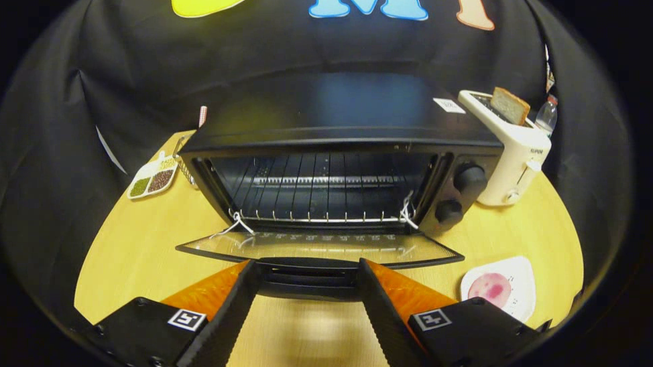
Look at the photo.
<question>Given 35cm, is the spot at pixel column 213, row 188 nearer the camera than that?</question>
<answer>yes</answer>
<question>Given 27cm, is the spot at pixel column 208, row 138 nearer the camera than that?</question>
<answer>yes</answer>
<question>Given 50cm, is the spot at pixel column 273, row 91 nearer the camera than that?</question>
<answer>yes</answer>
